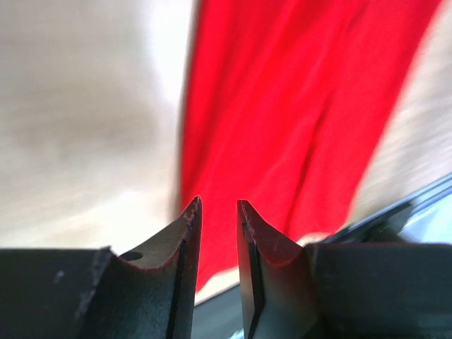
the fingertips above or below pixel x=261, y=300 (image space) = above
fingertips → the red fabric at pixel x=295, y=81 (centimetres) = 11.9
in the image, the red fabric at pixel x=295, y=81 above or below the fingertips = above
